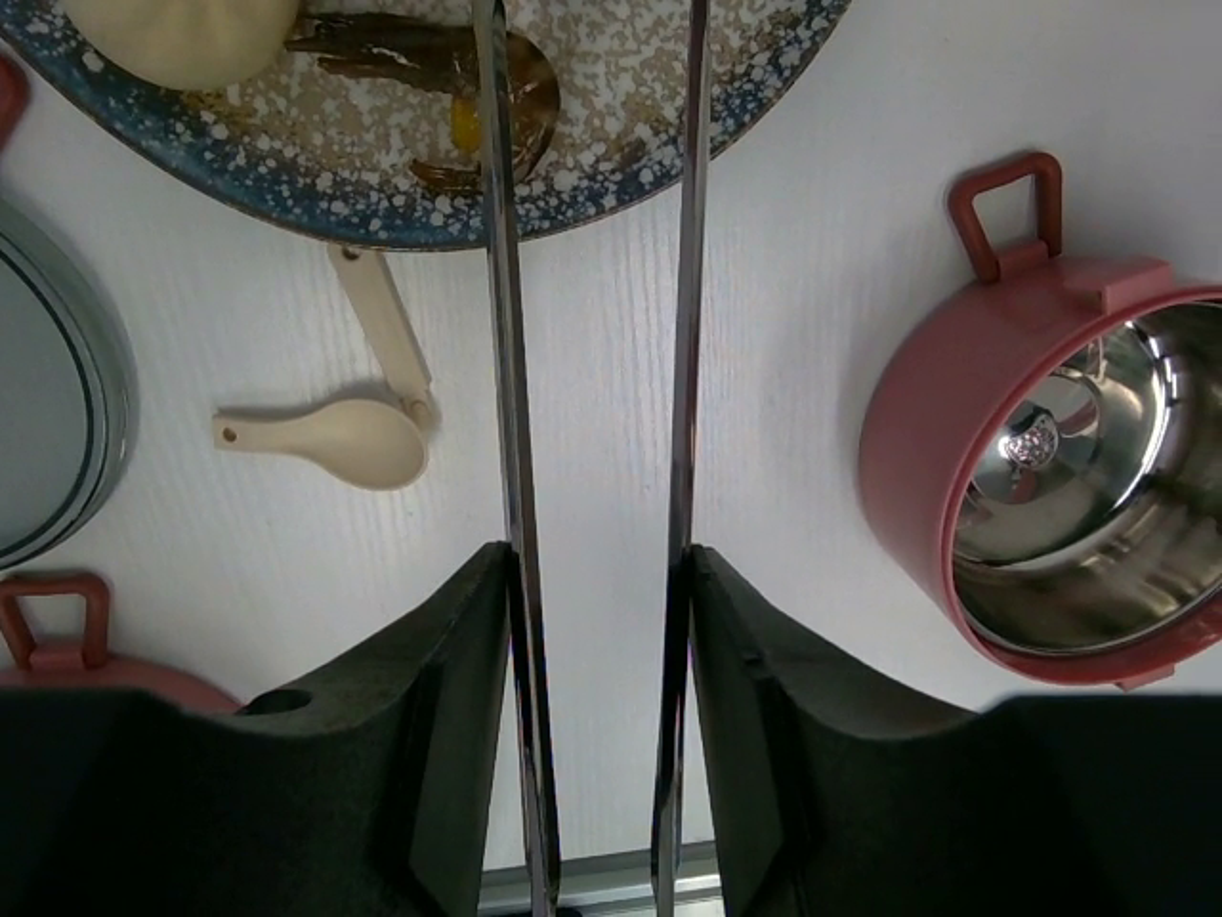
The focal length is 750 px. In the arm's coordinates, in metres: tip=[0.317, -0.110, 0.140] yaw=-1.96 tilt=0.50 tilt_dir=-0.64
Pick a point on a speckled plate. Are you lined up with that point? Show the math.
Speckled plate: at (302, 148)
Spot straight below the gripper: (559, 383)
Offset right in the image ≈ -0.077 m
Offset up in the image ≈ 0.079 m
Image right, in the arm's axes = (cos(yaw), sin(yaw)) = (cos(-1.96), sin(-1.96)) = (-0.379, -0.925)
Image up, in the arm's axes = (-sin(yaw), cos(yaw)) = (0.925, -0.379)
Move = offset right × image right + offset up × image up = -0.077 × (-0.379, -0.925) + 0.079 × (0.925, -0.379) = (0.102, 0.041) m
New position = tip + move = (0.317, -0.110) + (0.102, 0.041) = (0.419, -0.069) m
Length of the move = √(0.102² + 0.041²) = 0.110 m
Lined up (within 0.02 m)? 0.110 ≥ 0.02, so no
